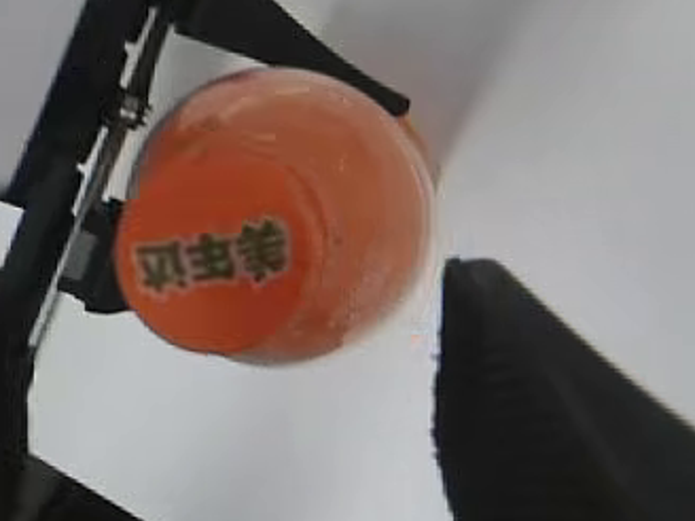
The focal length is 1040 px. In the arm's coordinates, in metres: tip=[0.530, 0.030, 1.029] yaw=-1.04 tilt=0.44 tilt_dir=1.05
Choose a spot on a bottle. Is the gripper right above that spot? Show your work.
Bottle: at (280, 198)
Spot straight below the gripper: (269, 303)
Error right in the image: about 0.001 m
Error up in the image: about 0.014 m
Image right, in the arm's axes = (cos(yaw), sin(yaw)) = (cos(-1.04), sin(-1.04)) = (0.506, -0.862)
Image up, in the arm's axes = (-sin(yaw), cos(yaw)) = (0.862, 0.506)
Move = error right * image right + error up * image up = 0.001 * (0.506, -0.862) + 0.014 * (0.862, 0.506) = (0.013, 0.006) m
New position = tip + move = (0.530, 0.030) + (0.013, 0.006) = (0.543, 0.036) m
Distance to move = sqrt(0.013^2 + 0.006^2) = 0.014 m
Lined up (within 0.02 m)? 0.014 < 0.02, so yes
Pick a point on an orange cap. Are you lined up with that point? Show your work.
Orange cap: at (221, 244)
Spot straight below the gripper: (269, 303)
Error right in the image: about -0.006 m
Error up in the image: about 0.007 m
Image right, in the arm's axes = (cos(yaw), sin(yaw)) = (cos(-1.04), sin(-1.04)) = (0.506, -0.862)
Image up, in the arm's axes = (-sin(yaw), cos(yaw)) = (0.862, 0.506)
Move = error right * image right + error up * image up = -0.006 * (0.506, -0.862) + 0.007 * (0.862, 0.506) = (0.003, 0.009) m
New position = tip + move = (0.530, 0.030) + (0.003, 0.009) = (0.533, 0.039) m
Distance to move = sqrt(0.003^2 + 0.009^2) = 0.009 m
Lined up (within 0.02 m)? 0.009 < 0.02, so yes
